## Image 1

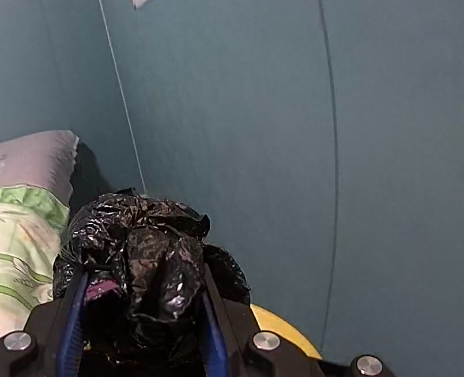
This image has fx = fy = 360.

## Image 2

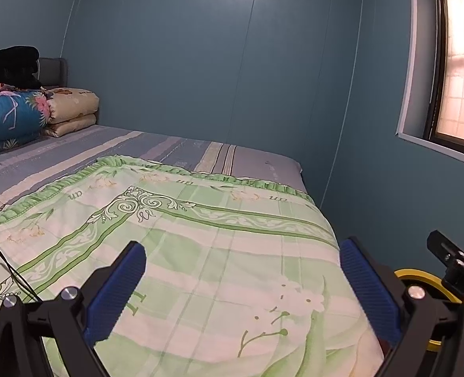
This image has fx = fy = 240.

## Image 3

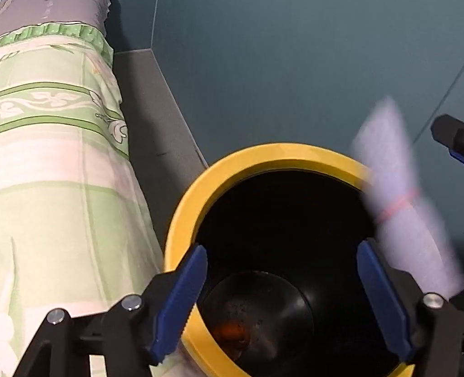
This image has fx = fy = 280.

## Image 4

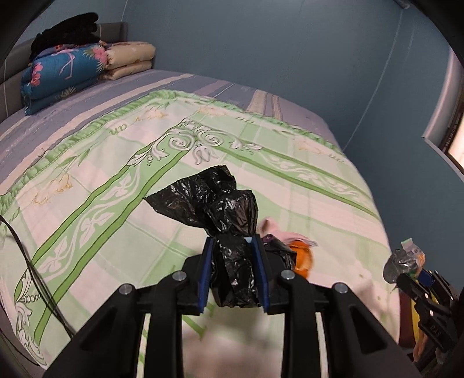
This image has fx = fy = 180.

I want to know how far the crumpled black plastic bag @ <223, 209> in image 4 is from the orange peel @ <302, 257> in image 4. 0.175 m
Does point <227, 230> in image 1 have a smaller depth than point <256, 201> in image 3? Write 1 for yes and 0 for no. 0
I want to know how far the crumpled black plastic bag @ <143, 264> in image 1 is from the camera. 0.109 m
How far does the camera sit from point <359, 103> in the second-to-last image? 0.363 m
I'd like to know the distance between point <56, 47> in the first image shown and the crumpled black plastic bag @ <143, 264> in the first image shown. 1.605 m
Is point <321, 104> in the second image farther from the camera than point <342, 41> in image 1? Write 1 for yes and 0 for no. 1
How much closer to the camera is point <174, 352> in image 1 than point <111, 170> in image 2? 0.791 m
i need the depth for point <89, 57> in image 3 0.429 m
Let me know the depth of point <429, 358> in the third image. 0.045 m
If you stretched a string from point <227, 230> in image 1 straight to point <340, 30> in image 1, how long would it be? 0.431 m
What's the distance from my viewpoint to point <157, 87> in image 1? 0.800 m
